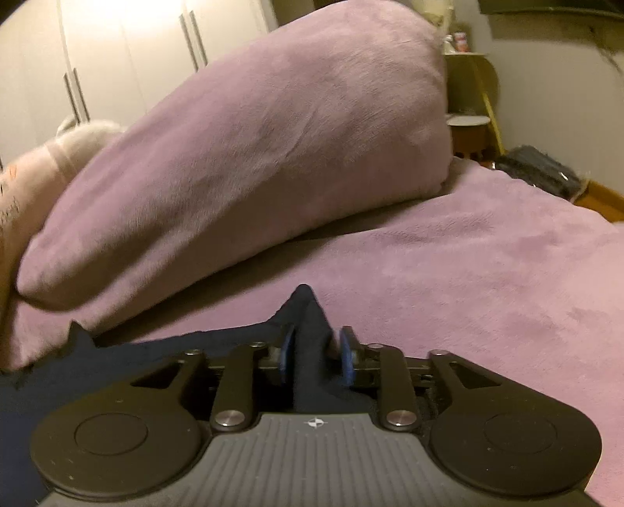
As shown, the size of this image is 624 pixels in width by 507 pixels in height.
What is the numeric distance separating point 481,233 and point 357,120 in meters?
0.135

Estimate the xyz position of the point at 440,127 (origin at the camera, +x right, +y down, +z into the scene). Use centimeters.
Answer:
(13.0, -14.6, 26.1)

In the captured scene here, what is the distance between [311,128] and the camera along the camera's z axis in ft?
0.694

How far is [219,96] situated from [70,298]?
251 mm

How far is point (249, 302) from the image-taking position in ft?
0.718

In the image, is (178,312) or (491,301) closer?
(491,301)

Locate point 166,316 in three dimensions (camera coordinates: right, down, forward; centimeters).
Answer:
(-13.3, 4.4, 23.2)

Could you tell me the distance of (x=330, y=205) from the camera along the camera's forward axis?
0.811ft

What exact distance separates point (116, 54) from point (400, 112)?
1.781 metres

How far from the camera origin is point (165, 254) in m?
0.216

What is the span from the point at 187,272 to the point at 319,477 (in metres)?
0.219

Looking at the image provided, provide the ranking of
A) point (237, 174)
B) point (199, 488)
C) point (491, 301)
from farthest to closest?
point (237, 174)
point (491, 301)
point (199, 488)

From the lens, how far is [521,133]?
118.5 centimetres

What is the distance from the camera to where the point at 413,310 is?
167 millimetres

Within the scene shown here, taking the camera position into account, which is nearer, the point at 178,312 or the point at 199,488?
the point at 199,488

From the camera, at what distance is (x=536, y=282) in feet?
0.489

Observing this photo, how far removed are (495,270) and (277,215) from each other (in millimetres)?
171

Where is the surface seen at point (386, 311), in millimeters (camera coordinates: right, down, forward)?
(43, 27, 174)

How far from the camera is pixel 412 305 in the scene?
0.170 meters

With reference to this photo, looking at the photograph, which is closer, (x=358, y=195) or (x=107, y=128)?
(x=358, y=195)

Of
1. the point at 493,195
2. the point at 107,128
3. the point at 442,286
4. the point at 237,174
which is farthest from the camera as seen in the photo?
the point at 107,128

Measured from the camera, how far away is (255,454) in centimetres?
4.6

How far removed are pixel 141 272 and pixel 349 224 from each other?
7.51 inches
